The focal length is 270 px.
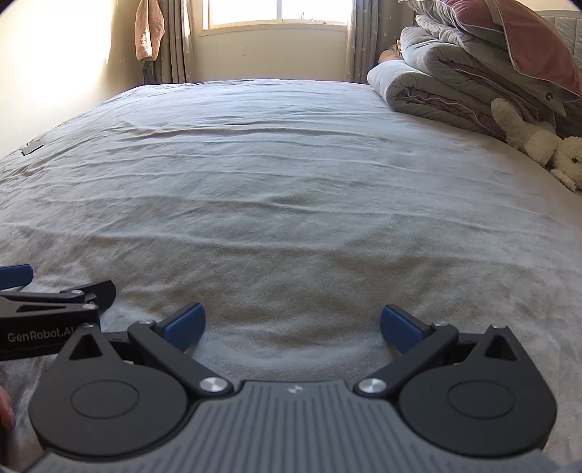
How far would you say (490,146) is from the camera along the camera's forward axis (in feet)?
1.436

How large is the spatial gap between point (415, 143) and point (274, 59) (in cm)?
220.3

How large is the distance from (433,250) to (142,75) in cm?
285.7

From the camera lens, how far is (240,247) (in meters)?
0.184

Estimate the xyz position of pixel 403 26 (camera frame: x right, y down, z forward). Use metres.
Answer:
(0.954, -1.855, 1.630)

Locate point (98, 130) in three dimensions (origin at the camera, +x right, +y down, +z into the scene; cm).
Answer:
(-50.6, -28.8, 52.6)

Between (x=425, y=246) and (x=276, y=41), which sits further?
(x=276, y=41)

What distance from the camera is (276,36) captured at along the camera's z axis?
1.882 metres

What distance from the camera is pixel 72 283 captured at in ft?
0.487

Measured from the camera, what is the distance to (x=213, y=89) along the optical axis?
3.204 feet

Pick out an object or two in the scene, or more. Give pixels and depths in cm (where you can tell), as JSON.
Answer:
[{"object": "cream plush toy", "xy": [538, 145]}, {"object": "sheet", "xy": [291, 189], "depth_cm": 25.0}]

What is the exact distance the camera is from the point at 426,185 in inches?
10.93

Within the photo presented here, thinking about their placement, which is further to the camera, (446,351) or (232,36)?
(232,36)

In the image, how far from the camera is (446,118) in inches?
23.16

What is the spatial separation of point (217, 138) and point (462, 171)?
0.367 m

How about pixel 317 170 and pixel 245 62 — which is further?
pixel 245 62

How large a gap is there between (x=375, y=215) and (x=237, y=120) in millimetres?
370

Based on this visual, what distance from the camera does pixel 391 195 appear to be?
25.0 centimetres
